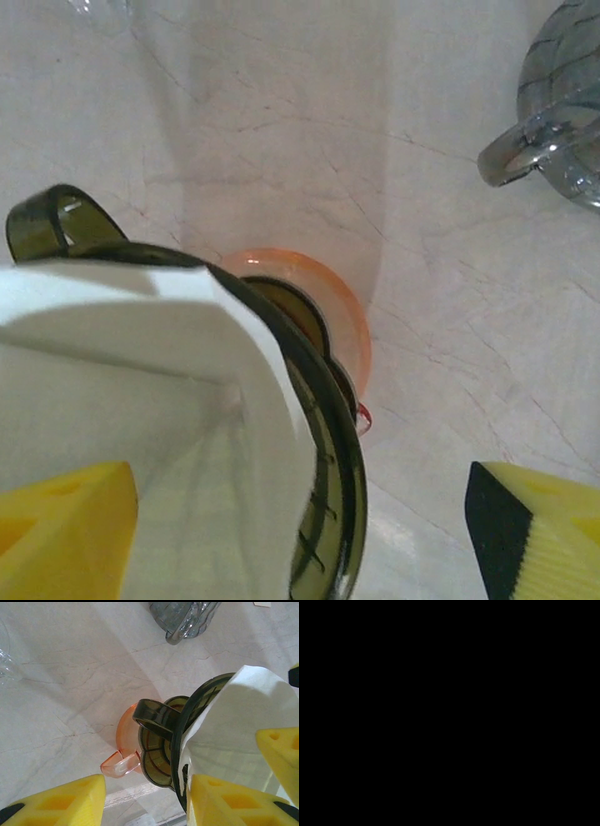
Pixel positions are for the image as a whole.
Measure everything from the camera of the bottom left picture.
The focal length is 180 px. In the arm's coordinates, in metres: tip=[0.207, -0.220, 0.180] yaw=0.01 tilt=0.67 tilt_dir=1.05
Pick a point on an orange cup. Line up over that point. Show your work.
Orange cup: at (122, 736)
Spot straight below the gripper: (101, 754)
Gap right in the image ≈ 0.026 m
Gap up in the image ≈ 0.022 m
Image right, in the arm's axes = (cos(yaw), sin(yaw)) = (cos(0.01), sin(0.01)) = (1.000, 0.010)
Image up, in the arm's axes = (-sin(yaw), cos(yaw)) = (-0.010, 1.000)
Move = gap right × image right + gap up × image up = 0.026 × (1.000, 0.010) + 0.022 × (-0.010, 1.000) = (0.026, 0.022) m
Target = tip + move = (0.207, -0.220) + (0.026, 0.022) = (0.233, -0.198) m
Length of the move = √(0.026² + 0.022²) = 0.034 m
Lined up to begin with (within 0.02 m)? 0.034 ≥ 0.02, so no
